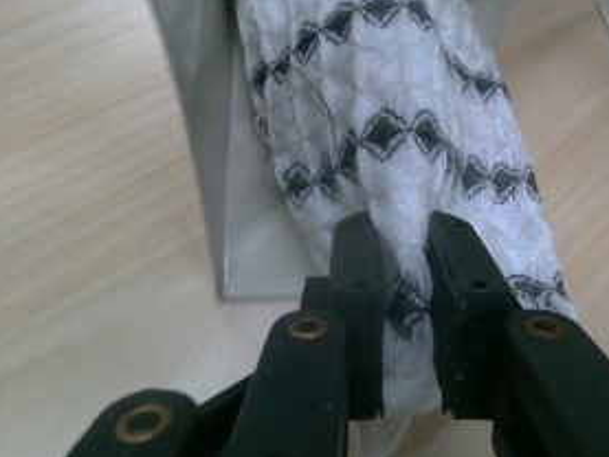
Operator: Of the patterned cloth at pixel (388, 124) and the spot at pixel (324, 416), which lies nearer to the camera?
Robot: the spot at pixel (324, 416)
Operator: Pick the nearer of the spot at pixel (216, 198) and the spot at pixel (319, 359).
Robot: the spot at pixel (319, 359)
Operator: Is the gap between the camera and the spot at pixel (480, 383) smaller than 4.4cm?
Robot: no
Operator: Give the 3D distance separating the spot at pixel (14, 302) and the patterned cloth at pixel (388, 124).
Robot: 9.9cm
Operator: From the viewpoint of this shot, is the spot at pixel (53, 357) under 30cm away?
Robot: yes
Operator: Is the separation between the spot at pixel (14, 207) and the camera under 20cm?
Robot: yes
